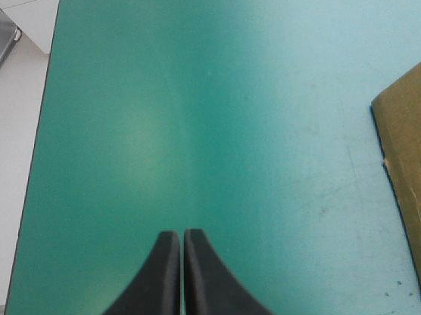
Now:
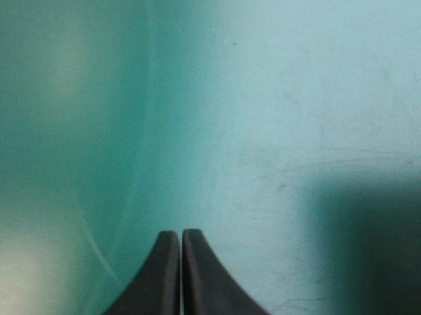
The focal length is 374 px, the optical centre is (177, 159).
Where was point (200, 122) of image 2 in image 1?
[235, 172]
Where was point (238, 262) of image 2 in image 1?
[299, 290]
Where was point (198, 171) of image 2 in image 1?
[243, 214]
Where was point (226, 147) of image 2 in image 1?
[263, 187]
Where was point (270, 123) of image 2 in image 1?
[298, 157]
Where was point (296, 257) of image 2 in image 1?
[355, 275]
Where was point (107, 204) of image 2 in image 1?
hidden
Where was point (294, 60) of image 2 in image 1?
[306, 97]
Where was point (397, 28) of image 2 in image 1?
[397, 41]
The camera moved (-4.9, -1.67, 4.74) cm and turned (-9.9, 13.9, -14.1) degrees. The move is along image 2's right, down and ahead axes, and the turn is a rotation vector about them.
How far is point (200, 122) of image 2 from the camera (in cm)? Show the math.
Match in image 1: (235, 172)
Lens distortion: small
Without the rotation = (235, 172) rotated by (9.9, -13.9, 14.1) degrees = (148, 110)
Shift in x = 148 − 200 = -52 px
Pixels from centre = 148 − 177 = -29 px
Depth = (focal length × move right − pixels from centre × move ahead) ÷ shift = (374 × (-4.9) − (-29) × 4.74) ÷ (-52) = (-1832.6 − (-137.46)) ÷ (-52) = -1695.14 ÷ (-52) = 32.6 cm
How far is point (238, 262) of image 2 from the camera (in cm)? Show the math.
Match in image 1: (299, 290)
Lens distortion: small
Without the rotation = (299, 290) rotated by (9.9, -13.9, 14.1) degrees = (177, 230)
Shift in x = 177 − 238 = -61 px
Pixels from centre = 177 − 177 = 0 px
Depth = (focal length × move right − pixels from centre × move ahead) ÷ shift = (374 × (-4.9) − 0 × 4.74) ÷ (-61) = (-1832.6 − 0) ÷ (-61) = -1832.6 ÷ (-61) = 30.0 cm
